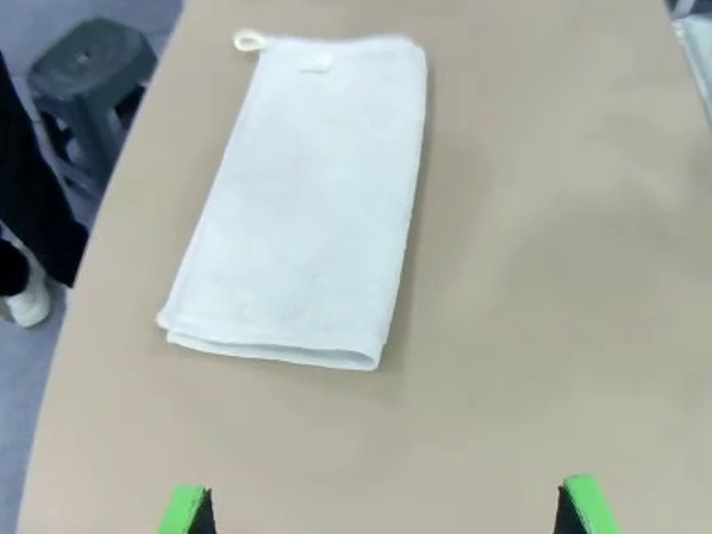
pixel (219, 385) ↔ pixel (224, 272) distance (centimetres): 9.5
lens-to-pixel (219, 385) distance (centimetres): 44.5
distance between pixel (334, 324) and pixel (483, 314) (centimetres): 11.6
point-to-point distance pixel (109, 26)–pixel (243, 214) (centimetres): 118.0
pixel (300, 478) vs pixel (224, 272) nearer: pixel (300, 478)
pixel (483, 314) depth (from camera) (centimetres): 46.9
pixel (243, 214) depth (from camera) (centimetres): 51.8
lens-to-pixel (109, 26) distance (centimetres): 140.2
